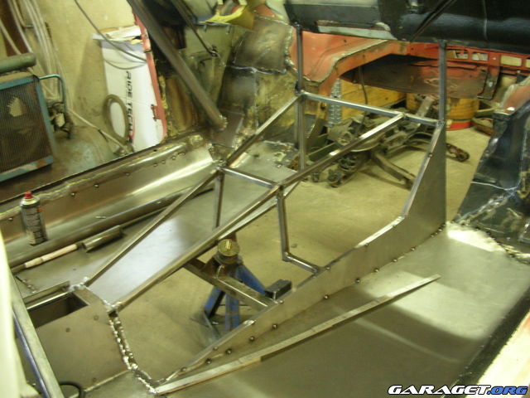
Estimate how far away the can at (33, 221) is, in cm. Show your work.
Edge pixels: (26, 192), (38, 244)
Real span ≈ 19.5 cm
Apparent span = sqrt((38 - 26)^2 + (244 - 192)^2) = 53 px
Focal length ≈ 540 px
Distance = focal length * real span / apparent span = 540 * 19.5 / 53 = 198.7 cm
